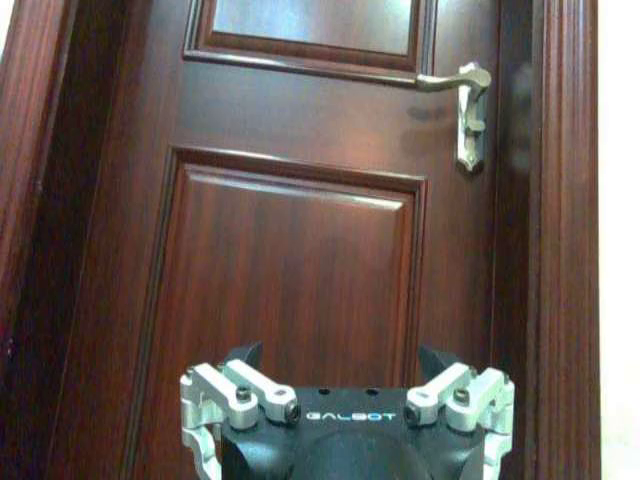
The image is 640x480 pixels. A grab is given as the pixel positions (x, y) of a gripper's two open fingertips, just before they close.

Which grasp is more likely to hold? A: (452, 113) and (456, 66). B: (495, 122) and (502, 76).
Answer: A

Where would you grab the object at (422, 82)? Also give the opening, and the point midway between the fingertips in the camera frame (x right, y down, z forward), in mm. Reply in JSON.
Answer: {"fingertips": [[450, 111], [460, 68]], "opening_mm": 62, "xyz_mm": [219, -192, 538]}

